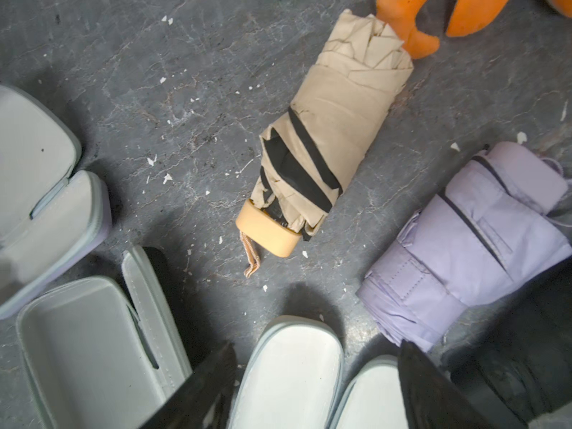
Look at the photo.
Query: By how much should the gripper move forward to bring its tips level with the orange plush toy @ (x=423, y=43)? A rough figure will do. Answer in a sentence.
Result: Ignoring sideways offset, the orange plush toy @ (x=423, y=43) is ahead of the fingertips along the tool axis by 15cm.
Query: Align with the orange plush toy @ (x=423, y=43): left or right? Answer in a sentence.
Result: With respect to the fingers, the orange plush toy @ (x=423, y=43) is located on the right.
Query: Along the gripper frame's vertical axis, how far is the orange plush toy @ (x=423, y=43) from where the gripper points? A rough figure will do. Answer in a sentence.
Result: The vertical component of the orange plush toy @ (x=423, y=43)'s offset from the gripper axis, in the wrist image, is 11cm up.
